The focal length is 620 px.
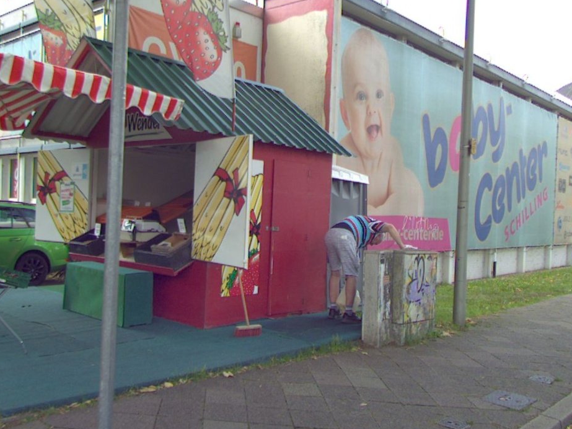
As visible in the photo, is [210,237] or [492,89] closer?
[210,237]

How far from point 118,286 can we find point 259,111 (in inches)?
109

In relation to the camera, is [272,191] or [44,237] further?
[44,237]

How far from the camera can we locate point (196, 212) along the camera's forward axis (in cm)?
659

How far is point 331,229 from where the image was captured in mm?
7517

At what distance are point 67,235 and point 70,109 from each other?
5.49 ft

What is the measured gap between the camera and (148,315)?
6504mm

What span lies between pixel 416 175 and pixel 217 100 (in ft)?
41.4

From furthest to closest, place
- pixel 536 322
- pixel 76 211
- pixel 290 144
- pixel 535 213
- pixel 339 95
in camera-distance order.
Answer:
1. pixel 535 213
2. pixel 339 95
3. pixel 536 322
4. pixel 76 211
5. pixel 290 144

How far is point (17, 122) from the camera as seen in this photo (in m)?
7.74

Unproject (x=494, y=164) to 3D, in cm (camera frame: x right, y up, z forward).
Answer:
(767, 178, 2365)

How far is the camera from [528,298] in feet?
39.3

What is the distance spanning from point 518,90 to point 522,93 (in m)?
0.75

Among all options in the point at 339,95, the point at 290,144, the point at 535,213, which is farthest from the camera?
the point at 535,213

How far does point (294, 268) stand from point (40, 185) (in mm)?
3759

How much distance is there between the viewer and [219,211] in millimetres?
6254

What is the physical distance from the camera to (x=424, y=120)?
19.3m

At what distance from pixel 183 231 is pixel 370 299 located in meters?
2.18

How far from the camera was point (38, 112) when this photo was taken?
7373 millimetres

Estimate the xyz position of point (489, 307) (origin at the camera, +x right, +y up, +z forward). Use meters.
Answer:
(3.21, -1.42, 10.09)

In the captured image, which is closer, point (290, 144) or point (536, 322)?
point (290, 144)

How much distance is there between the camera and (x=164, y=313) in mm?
7018

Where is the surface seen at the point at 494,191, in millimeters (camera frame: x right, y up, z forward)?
(7675, 816, 23672)
